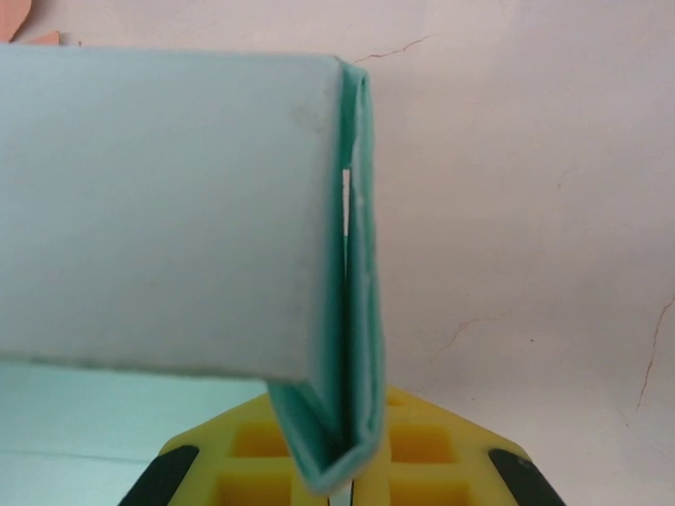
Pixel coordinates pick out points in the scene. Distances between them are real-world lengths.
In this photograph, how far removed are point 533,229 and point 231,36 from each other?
0.271m

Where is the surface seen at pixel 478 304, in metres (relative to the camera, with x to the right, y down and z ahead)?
(0.085, 0.031, 0.254)

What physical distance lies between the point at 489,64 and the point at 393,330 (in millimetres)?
213

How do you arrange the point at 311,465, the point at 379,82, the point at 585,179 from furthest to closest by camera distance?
1. the point at 379,82
2. the point at 585,179
3. the point at 311,465

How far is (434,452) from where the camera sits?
0.235 ft

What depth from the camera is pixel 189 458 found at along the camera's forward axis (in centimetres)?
6.1

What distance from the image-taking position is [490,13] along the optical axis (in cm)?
33.0

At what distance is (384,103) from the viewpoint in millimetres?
306

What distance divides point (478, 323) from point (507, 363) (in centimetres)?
2.8

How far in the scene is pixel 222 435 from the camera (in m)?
0.068

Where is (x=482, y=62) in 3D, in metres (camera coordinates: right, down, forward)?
(0.109, -0.143, 0.315)

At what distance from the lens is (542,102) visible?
0.301m

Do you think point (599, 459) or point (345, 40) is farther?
point (345, 40)

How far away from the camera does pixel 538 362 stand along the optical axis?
0.241 m

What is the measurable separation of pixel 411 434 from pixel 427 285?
7.58 inches

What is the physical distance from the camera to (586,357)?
0.789 ft

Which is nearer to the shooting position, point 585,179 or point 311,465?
point 311,465

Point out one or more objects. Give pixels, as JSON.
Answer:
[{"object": "doubled side wall", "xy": [355, 265]}]
